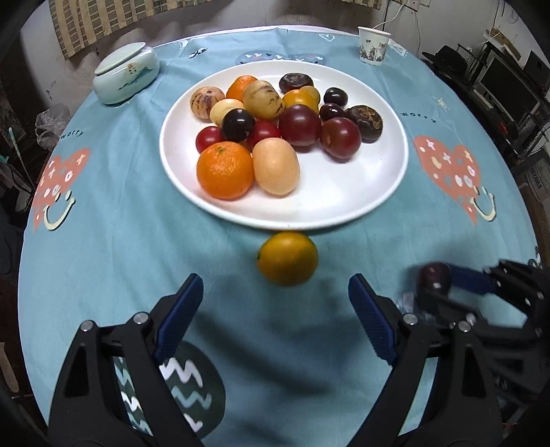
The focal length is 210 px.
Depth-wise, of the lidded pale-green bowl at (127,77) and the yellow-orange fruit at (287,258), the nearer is the yellow-orange fruit.
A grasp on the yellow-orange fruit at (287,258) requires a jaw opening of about 4.0 cm.
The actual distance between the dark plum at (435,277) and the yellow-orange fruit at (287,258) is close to 11.4 cm.
